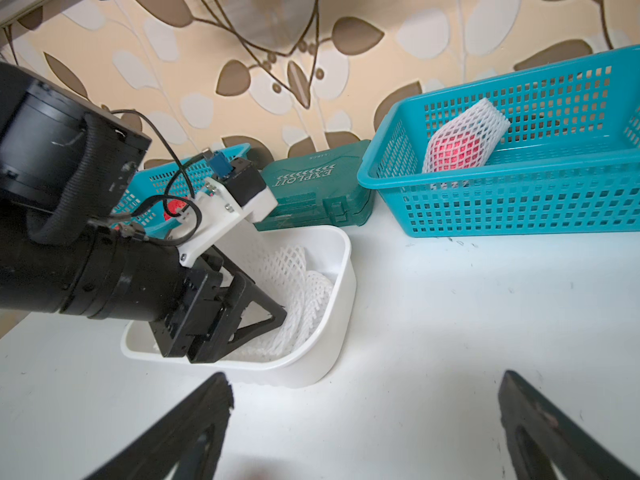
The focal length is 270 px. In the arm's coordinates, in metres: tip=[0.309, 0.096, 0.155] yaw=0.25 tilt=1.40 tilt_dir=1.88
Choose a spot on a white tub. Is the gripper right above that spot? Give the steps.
White tub: at (335, 333)
Going straight down, the gripper lands: below the image
Offset right in the image ≈ -0.062 m
Offset up in the image ≈ 0.108 m
Image right, in the arm's axes = (cos(yaw), sin(yaw)) = (cos(0.25), sin(0.25)) = (0.969, 0.247)
Image up, in the arm's axes = (-sin(yaw), cos(yaw)) = (-0.247, 0.969)
Move = offset right × image right + offset up × image up = -0.062 × (0.969, 0.247) + 0.108 × (-0.247, 0.969) = (-0.087, 0.089) m
Goal = tip + move = (0.309, 0.096) + (-0.087, 0.089) = (0.222, 0.185) m
Length of the move = √((-0.087)² + 0.089²) = 0.124 m
Lined up (within 0.02 m)? 0.124 ≥ 0.02, so no
